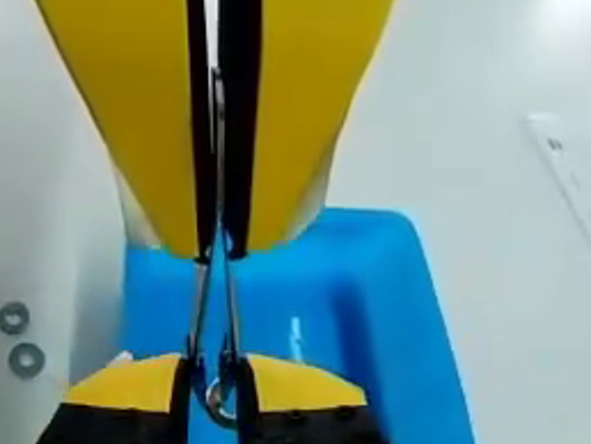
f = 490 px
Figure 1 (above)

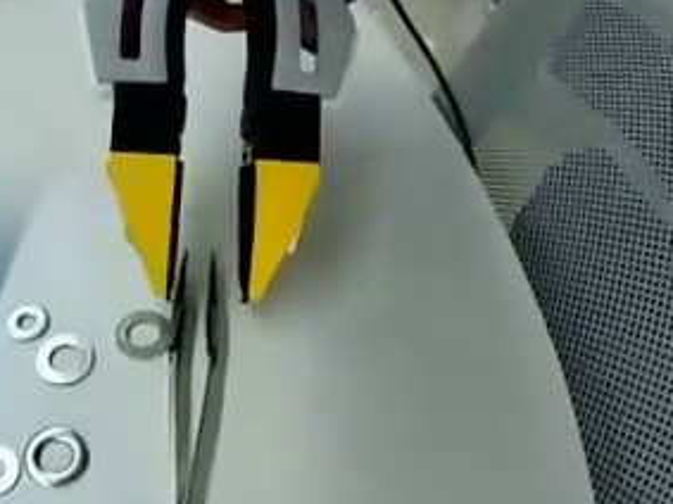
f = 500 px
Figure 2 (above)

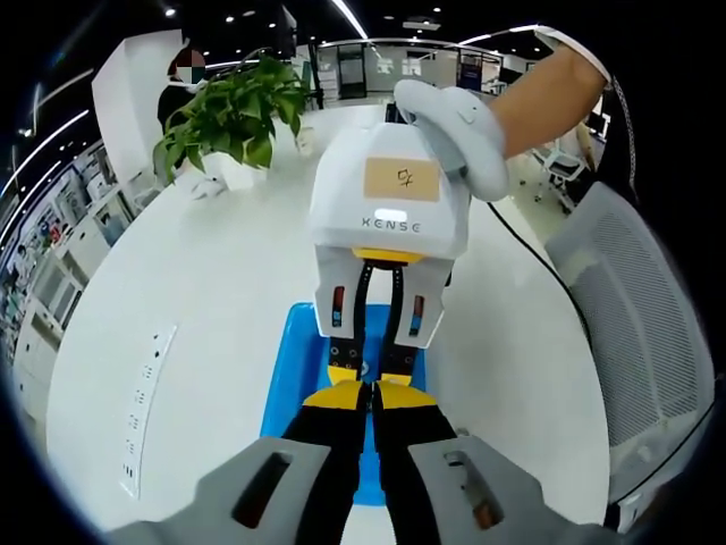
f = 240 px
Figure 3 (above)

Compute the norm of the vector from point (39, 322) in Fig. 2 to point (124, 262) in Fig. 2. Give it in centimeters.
4.0 centimetres
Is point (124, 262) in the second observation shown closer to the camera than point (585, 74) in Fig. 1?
yes
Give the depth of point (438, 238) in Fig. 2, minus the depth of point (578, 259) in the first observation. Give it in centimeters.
-8.7 centimetres
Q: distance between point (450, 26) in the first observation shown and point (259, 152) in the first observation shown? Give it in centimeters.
48.7 centimetres
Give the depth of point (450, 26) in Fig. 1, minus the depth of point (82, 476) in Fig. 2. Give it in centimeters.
36.0 centimetres
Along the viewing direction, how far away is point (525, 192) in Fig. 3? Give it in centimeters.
189.7 centimetres
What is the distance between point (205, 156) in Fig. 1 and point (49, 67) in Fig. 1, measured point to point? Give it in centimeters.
28.1 centimetres
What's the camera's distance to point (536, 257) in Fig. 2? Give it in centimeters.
27.5 centimetres
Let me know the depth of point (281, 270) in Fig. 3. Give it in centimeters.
32.5 centimetres
